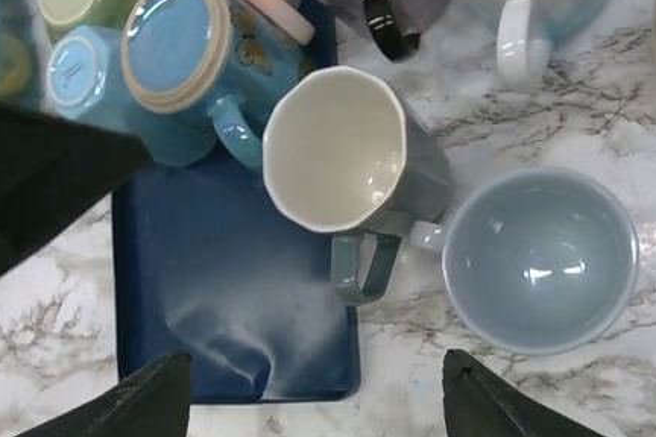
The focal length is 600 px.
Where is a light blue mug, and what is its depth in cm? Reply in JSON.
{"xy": [87, 91], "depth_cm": 38.1}
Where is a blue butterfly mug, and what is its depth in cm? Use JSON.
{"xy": [205, 61], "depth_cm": 33.4}
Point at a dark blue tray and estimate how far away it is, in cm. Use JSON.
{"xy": [222, 281], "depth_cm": 46.2}
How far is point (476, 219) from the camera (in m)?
0.288
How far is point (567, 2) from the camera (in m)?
0.311
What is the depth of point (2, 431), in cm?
57.7
